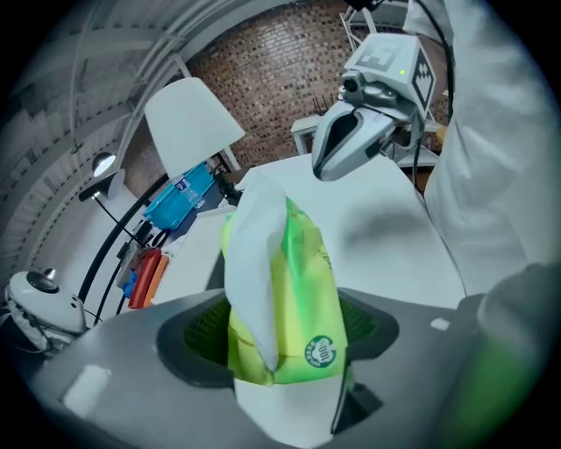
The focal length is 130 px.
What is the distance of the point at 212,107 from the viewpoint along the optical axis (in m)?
0.21

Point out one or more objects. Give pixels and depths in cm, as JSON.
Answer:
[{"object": "pack", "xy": [299, 289], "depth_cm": 6.4}]

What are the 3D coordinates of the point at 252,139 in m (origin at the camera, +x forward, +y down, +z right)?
(1.982, -1.412, -0.470)

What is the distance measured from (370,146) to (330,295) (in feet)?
0.49

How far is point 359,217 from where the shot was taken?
10.00 inches

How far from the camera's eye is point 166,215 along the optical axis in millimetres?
519

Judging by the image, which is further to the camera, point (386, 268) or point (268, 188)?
point (386, 268)

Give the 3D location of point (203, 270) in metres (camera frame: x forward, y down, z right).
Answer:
(0.206, 0.082, -0.133)

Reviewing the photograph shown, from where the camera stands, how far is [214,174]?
1.100ft

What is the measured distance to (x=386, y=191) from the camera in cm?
26.9

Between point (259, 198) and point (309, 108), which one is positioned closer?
point (259, 198)

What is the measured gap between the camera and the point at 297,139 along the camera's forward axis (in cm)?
119.5

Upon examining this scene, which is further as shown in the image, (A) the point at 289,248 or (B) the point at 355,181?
(B) the point at 355,181

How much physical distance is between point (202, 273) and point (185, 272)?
1.98 inches

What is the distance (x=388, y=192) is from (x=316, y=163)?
24.9 centimetres

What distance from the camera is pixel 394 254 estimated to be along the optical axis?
0.594 feet

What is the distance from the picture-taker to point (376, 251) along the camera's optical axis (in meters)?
0.20

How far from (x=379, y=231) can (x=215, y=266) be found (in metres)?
0.31
